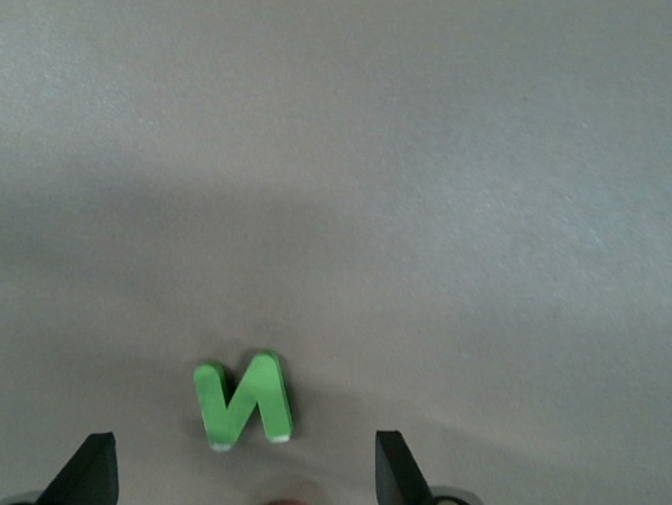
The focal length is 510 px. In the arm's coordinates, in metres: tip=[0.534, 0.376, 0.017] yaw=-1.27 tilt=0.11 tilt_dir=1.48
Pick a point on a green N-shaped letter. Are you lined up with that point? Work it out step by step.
Green N-shaped letter: at (263, 383)
Spot straight below the gripper: (254, 421)
Error right in the picture ≈ 0.004 m
Error up in the picture ≈ 0.017 m
Picture right, in the arm's axes = (cos(yaw), sin(yaw)) = (cos(-1.27), sin(-1.27)) = (0.296, -0.955)
Picture up, in the arm's axes = (-sin(yaw), cos(yaw)) = (0.955, 0.296)
Move = error right × picture right + error up × picture up = 0.004 × (0.296, -0.955) + 0.017 × (0.955, 0.296) = (0.017, 0.001) m
New position = tip + move = (0.534, 0.376) + (0.017, 0.001) = (0.551, 0.377) m
Length of the move = √(0.017² + 0.001²) = 0.017 m
Lined up (within 0.02 m)? 0.017 < 0.02, so yes
